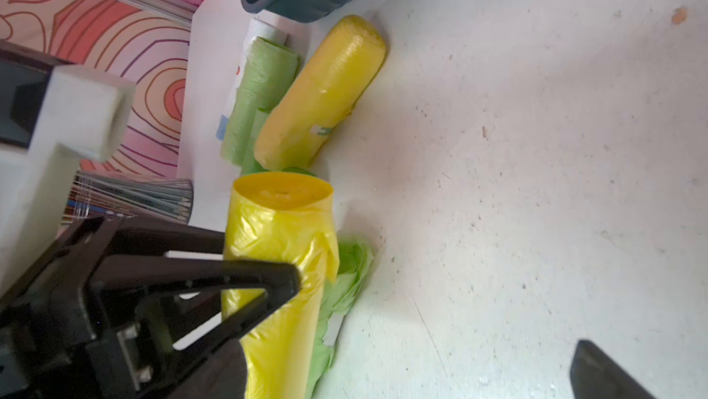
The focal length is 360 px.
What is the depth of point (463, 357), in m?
0.223
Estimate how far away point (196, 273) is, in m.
0.162
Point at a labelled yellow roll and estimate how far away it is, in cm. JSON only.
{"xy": [324, 94], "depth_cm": 30.4}
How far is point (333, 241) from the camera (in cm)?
19.1
